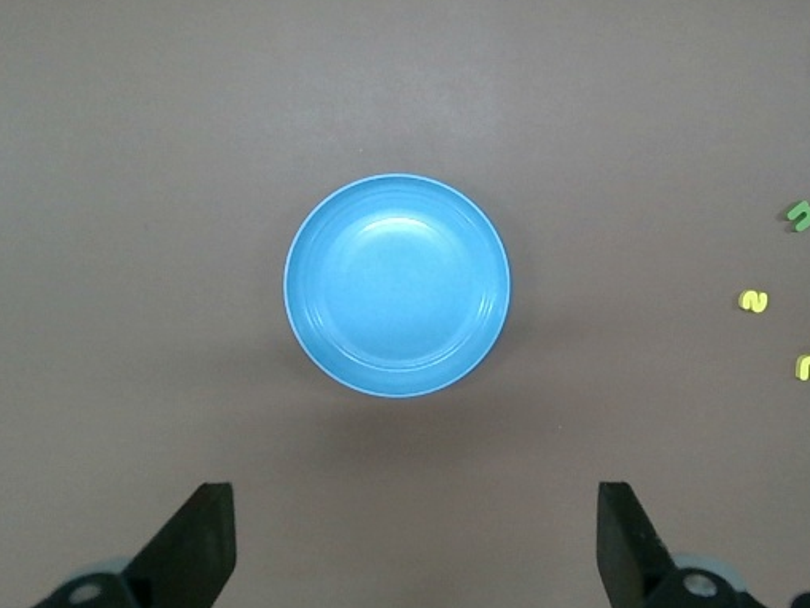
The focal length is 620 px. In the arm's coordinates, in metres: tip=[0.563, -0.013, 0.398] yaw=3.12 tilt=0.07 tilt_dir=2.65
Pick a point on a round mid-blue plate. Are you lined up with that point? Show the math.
Round mid-blue plate: pixel (397, 287)
Spot straight below the gripper: (418, 279)
Offset right in the picture ≈ -0.020 m
Offset up in the picture ≈ -0.005 m
Picture right, in the arm's axes = (cos(yaw), sin(yaw)) = (cos(3.12), sin(3.12)) = (-1.000, 0.022)
Picture up, in the arm's axes = (-sin(yaw), cos(yaw)) = (-0.022, -1.000)
Move = offset right · picture right + offset up · picture up = -0.020 · (-1.000, 0.022) + (-0.005) · (-0.022, -1.000) = (0.020, 0.005) m
New position = tip + move = (0.563, -0.013) + (0.020, 0.005) = (0.583, -0.008) m
Distance to move = √(0.020² + 0.005²) = 0.021 m
Lined up (within 0.02 m)? 0.021 ≥ 0.02, so no
